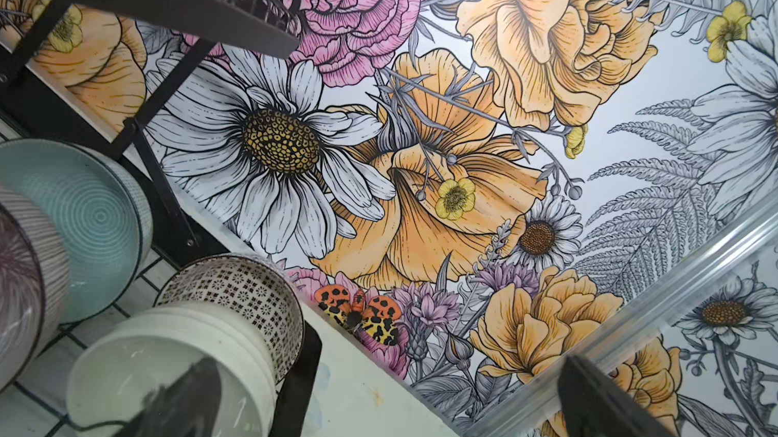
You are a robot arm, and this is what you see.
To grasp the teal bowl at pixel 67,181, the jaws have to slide left.
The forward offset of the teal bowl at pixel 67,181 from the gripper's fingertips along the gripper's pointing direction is 15.1 centimetres.
